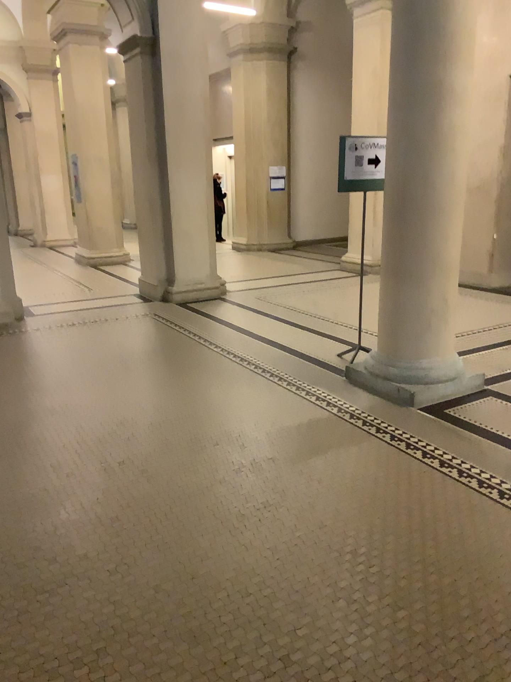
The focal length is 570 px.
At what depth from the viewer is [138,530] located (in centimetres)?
255

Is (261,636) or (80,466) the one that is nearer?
(261,636)

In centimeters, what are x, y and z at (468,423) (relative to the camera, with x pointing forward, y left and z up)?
(353, -134, -56)

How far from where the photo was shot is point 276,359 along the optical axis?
473 cm

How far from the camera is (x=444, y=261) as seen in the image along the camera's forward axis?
382 cm

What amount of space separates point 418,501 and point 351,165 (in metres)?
2.62

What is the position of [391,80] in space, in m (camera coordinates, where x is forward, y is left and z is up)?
(3.69, -0.89, 1.65)

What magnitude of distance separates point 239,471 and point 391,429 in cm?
104

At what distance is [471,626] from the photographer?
1970mm

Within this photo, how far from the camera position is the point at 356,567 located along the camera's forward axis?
228cm

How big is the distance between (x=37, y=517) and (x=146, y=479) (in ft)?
1.84

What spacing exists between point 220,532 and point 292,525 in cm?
33

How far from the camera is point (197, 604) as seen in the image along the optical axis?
2.10 m

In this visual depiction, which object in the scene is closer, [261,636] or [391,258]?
[261,636]

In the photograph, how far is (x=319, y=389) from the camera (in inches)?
164

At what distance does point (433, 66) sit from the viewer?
11.6 feet

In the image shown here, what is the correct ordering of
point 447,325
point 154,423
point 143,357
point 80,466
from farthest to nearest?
1. point 143,357
2. point 447,325
3. point 154,423
4. point 80,466

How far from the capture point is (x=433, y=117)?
358cm

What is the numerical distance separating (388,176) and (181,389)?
211 centimetres

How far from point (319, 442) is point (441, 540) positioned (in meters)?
1.06

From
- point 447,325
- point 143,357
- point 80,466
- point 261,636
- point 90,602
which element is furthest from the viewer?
point 143,357

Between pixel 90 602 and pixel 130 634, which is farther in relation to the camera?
pixel 90 602

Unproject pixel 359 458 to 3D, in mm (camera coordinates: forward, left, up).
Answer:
(3172, -589, -699)
